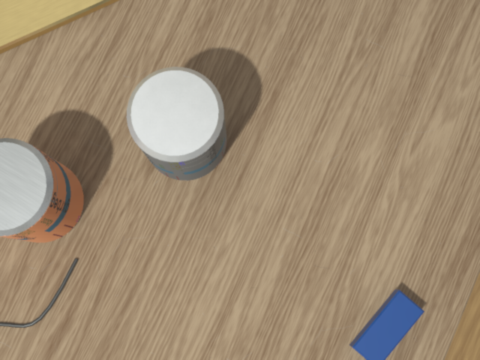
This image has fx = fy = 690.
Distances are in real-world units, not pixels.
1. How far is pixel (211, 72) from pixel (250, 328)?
around 23.4 centimetres
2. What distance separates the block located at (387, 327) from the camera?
around 58.5 centimetres
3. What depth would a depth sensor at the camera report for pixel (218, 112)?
around 51.8 centimetres
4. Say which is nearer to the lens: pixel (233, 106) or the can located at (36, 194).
the can located at (36, 194)
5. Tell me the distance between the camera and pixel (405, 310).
around 58.7 centimetres
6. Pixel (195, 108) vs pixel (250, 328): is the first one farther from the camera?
no
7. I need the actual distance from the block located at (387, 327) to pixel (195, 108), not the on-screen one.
around 24.9 centimetres
